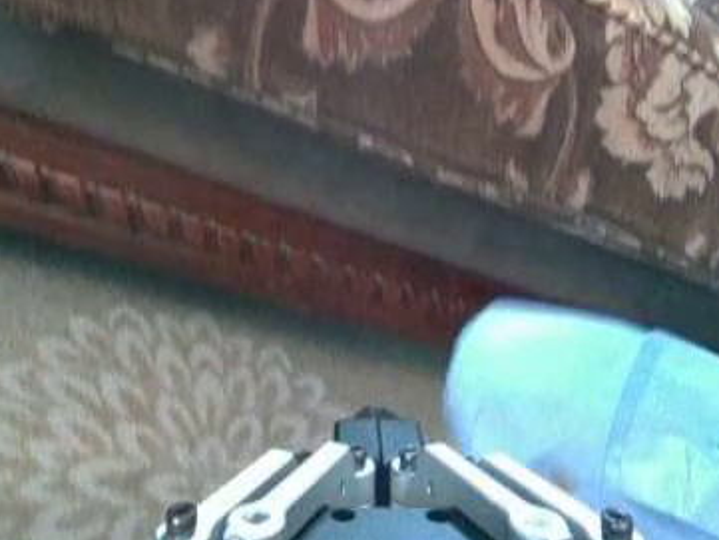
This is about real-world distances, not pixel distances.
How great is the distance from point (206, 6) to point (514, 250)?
1.470 ft

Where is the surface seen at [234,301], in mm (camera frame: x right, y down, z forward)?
(-158, 29, 816)

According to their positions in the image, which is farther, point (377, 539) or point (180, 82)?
point (180, 82)

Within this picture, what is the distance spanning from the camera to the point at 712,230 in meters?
0.76

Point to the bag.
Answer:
[632, 433]

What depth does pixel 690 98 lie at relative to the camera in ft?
2.28

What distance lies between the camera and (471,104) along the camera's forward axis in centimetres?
60.6

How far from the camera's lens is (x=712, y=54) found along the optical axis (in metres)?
0.71

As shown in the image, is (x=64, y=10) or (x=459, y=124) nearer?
(x=64, y=10)

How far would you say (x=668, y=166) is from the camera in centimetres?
70.6

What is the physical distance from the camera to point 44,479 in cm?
54.2

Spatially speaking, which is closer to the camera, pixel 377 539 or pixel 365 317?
pixel 377 539

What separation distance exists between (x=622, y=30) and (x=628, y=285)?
31.8 centimetres

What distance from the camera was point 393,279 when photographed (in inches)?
29.54

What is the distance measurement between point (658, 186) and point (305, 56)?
0.41 metres

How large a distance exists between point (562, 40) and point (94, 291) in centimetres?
53.3

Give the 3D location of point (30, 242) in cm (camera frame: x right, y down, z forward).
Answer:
(-37.2, -2.4, 72.4)

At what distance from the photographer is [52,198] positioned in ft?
1.97
